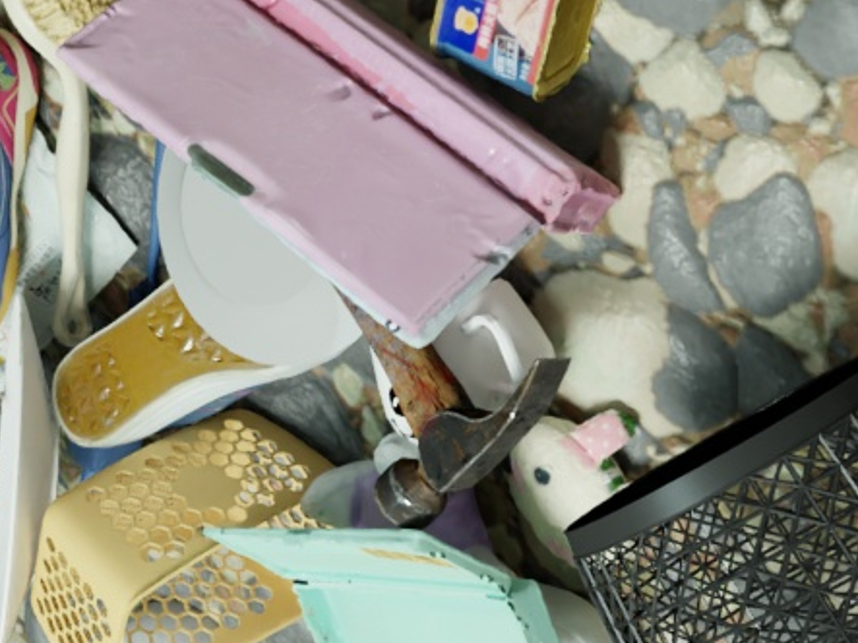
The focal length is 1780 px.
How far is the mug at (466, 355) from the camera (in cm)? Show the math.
Edges: (386, 417), (537, 319)
Actual span ≈ 9.0 cm
Span in the image = sqrt((537 - 386)^2 + (417 - 319)^2) = 180 px
Depth = focal length * actual span / span in the image = 1780 * 9.0 / 180 = 89.0 cm
